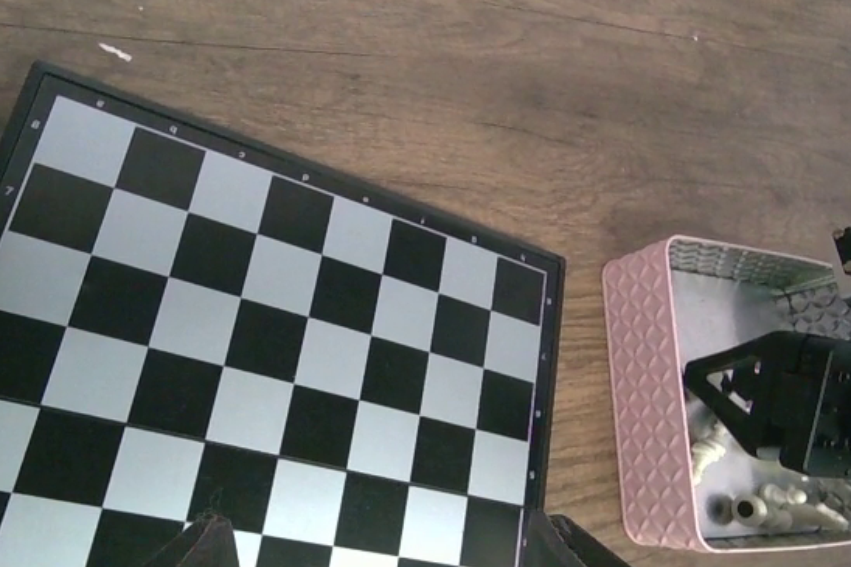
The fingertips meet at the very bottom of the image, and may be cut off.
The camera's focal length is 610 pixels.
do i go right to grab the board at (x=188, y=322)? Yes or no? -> no
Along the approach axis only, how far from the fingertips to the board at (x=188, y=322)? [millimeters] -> 164 mm
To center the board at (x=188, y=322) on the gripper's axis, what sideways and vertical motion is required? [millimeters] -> left 82 mm, down 34 mm
